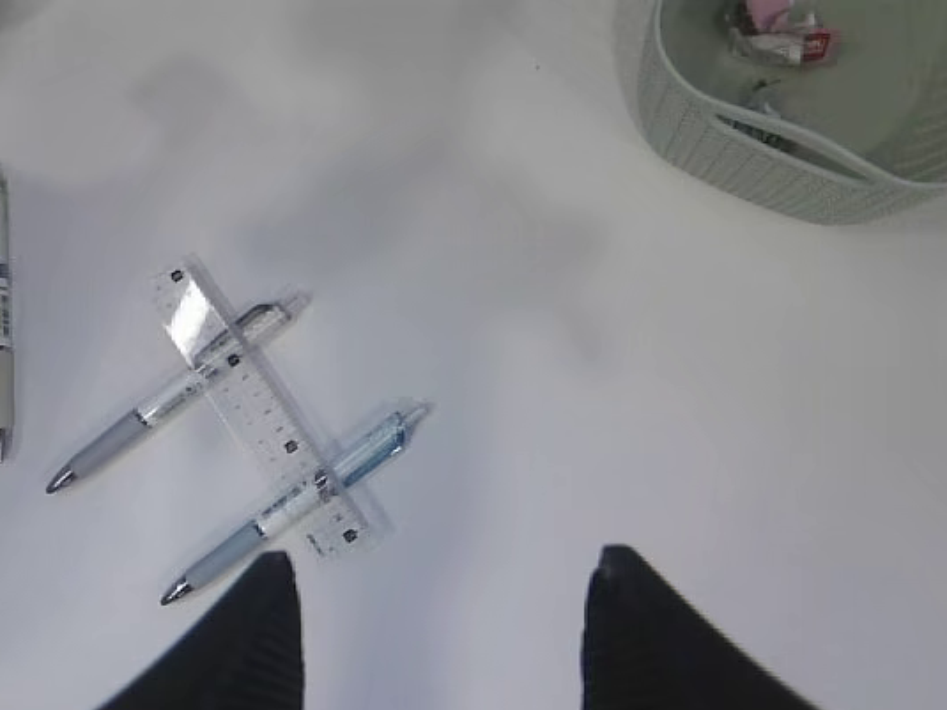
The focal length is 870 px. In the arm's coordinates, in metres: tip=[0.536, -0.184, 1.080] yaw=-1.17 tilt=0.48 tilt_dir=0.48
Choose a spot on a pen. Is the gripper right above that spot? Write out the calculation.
Pen: pixel (383, 443)
Spot straight below the gripper: (448, 474)
Gap right in the picture ≈ -0.031 m
Gap up in the picture ≈ 0.015 m
Picture right, in the arm's axes = (cos(yaw), sin(yaw)) = (cos(-1.17), sin(-1.17)) = (0.390, -0.921)
Picture up, in the arm's axes = (-sin(yaw), cos(yaw)) = (0.921, 0.390)
Move = gap right × picture right + gap up × picture up = -0.031 × (0.390, -0.921) + 0.015 × (0.921, 0.390) = (0.002, 0.034) m
New position = tip + move = (0.536, -0.184) + (0.002, 0.034) = (0.538, -0.150) m
Distance to move = √(0.002² + 0.034²) = 0.034 m
Lined up (within 0.02 m)? 0.034 ≥ 0.02, so no
